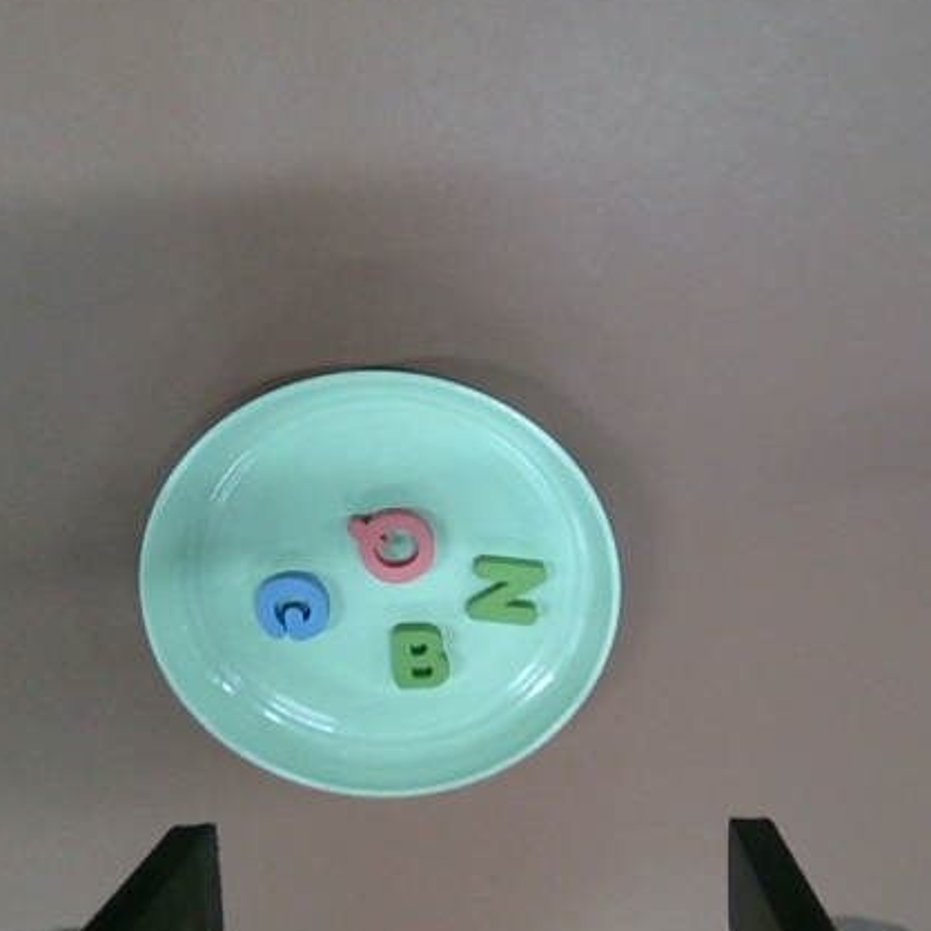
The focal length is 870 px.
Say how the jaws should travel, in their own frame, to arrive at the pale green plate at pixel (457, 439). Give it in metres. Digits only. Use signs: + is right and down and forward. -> [-0.017, -0.071, 0.203]
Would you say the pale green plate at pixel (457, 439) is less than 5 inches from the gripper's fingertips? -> No
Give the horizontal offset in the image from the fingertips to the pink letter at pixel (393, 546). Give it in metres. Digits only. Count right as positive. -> -0.047
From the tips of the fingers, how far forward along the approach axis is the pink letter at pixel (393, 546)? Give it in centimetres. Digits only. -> 21.4
